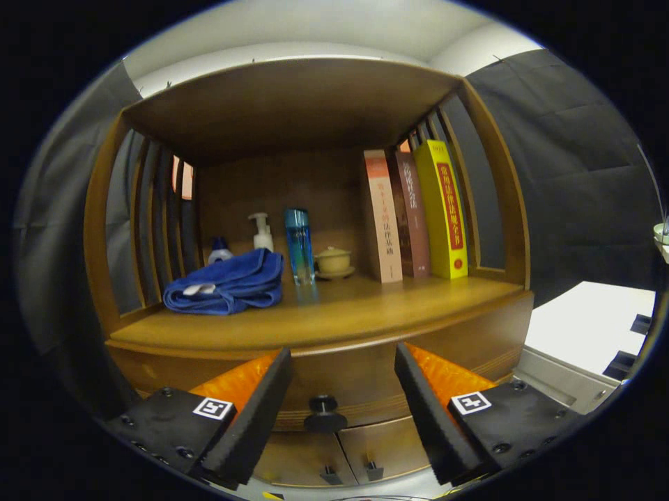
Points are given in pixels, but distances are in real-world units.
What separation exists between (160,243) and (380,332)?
1.314 feet

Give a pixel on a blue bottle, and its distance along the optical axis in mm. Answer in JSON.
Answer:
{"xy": [299, 245], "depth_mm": 479}

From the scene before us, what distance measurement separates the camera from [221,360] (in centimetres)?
16.2

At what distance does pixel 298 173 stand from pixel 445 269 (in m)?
0.418

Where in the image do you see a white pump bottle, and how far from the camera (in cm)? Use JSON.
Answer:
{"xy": [262, 233], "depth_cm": 49.2}

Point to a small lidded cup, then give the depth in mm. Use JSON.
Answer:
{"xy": [333, 262], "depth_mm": 461}

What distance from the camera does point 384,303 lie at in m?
0.272

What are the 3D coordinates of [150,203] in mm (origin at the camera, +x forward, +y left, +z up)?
(291, 320, 99)

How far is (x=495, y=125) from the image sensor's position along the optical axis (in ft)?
0.691

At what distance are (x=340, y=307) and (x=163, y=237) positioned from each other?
1.167 ft

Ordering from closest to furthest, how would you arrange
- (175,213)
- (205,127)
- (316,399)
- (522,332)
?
(316,399) → (522,332) → (205,127) → (175,213)

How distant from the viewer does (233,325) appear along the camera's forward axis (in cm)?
23.2

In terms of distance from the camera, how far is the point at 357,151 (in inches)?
21.73

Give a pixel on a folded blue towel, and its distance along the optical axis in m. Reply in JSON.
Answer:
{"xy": [227, 284], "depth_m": 0.291}

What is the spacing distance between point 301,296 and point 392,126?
1.479 ft

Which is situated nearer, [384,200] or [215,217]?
[384,200]

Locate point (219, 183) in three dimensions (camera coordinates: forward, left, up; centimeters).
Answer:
(50.7, 29.4, 20.0)

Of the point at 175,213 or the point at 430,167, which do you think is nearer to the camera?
the point at 430,167

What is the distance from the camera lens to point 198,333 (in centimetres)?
20.5

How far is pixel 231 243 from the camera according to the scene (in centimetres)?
51.2

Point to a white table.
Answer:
(589,327)

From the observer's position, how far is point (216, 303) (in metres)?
0.273
